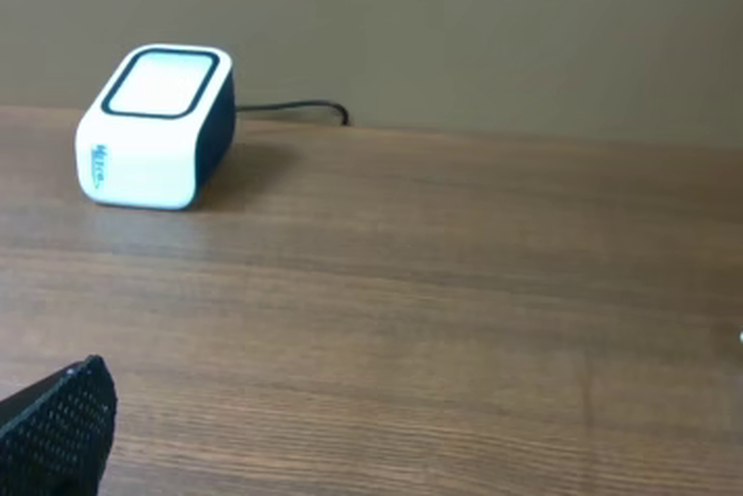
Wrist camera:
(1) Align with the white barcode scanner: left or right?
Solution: Left.
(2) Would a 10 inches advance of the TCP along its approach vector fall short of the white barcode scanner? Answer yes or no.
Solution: Yes.
